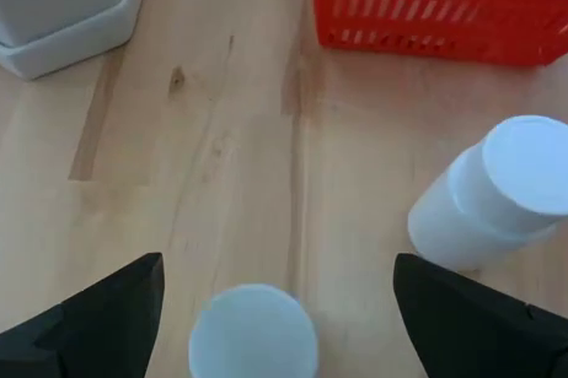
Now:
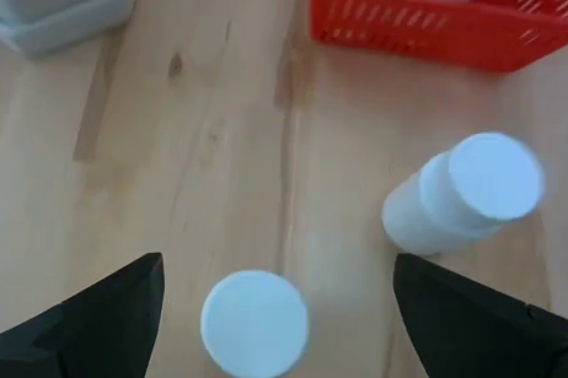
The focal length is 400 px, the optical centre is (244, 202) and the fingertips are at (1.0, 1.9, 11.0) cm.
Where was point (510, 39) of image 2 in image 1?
[540, 24]
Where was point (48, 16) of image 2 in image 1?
[46, 36]
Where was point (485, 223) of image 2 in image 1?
[534, 223]
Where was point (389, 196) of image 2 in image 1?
[414, 205]
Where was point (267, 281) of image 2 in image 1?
[267, 295]
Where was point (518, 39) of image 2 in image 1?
[549, 22]
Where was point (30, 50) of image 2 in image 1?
[28, 72]
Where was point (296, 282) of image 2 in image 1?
[307, 302]
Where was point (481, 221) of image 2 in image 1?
[529, 219]
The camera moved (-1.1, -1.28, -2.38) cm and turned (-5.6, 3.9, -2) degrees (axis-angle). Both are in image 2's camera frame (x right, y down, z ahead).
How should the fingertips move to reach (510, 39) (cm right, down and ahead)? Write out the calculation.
Same point in image 1: (540, 24)
Lens distortion: small
Corrected for the turn = (540, 24) rotated by (5.6, -3.9, 2) degrees = (519, -5)
Disparity in y = -5 - 39 = -44 px
Pixels from centre = -5 - 202 = -207 px
Depth = (focal length * move down - pixels from centre * move ahead) / disparity = (400 * (-1.28) - (-207) * (-2.38)) / (-44) = (-512 - 492.66) / (-44) = -1004.66 / (-44) = 22.8 cm
Right of the camera ~ 15.4 cm
Down from the camera ~ -9.4 cm
From the fingertips = (right, down, depth) - fingertips = (15.4, -9.4, 22.8) - (1.0, 1.9, 11.0) = (14.4, -11.3, 11.8) cm
Between the fingers? no
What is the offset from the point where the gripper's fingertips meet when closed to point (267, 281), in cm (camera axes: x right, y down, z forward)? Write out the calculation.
Same point in image 1: (267, 295)
Lens distortion: small
Corrected for the turn = (267, 295) rotated by (5.6, -3.9, 2) degrees = (237, 255)
Disparity in x = 237 - 267 = -30 px
Pixels from centre = 237 - 244 = -7 px
Depth = (focal length * move right - pixels from centre * move ahead) / disparity = (400 * (-1.1) - (-7) * (-2.38)) / (-30) = (-440 - 16.66) / (-30) = -456.66 / (-30) = 15.2 cm
Right of the camera = (x - centre x) * depth / focal length = (267 - 244) * 15.2 / 400 = 0.9 cm
Down from the camera = (y - centre y) * depth / focal length = (281 - 202) * 15.2 / 400 = 3.0 cm
From the fingertips = (right, down, depth) - fingertips = (0.9, 3.0, 15.2) - (1.0, 1.9, 11.0) = (-0.1, 1.1, 4.2) cm
Between the fingers? no
